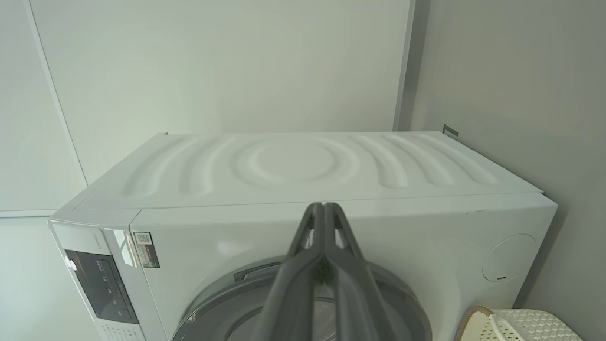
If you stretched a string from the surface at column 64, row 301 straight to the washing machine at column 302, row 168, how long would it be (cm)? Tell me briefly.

About 118.0 cm, straight-line.

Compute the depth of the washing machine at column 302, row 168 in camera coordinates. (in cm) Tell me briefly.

I'd estimate 61.2 cm.

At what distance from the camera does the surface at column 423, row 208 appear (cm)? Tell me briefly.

Depth: 46.1 cm.

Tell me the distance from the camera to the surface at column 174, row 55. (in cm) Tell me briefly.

Maybe 91.6 cm.

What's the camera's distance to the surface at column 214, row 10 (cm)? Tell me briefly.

89.3 cm from the camera.

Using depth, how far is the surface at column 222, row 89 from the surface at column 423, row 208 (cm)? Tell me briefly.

The distance is about 74.6 cm.

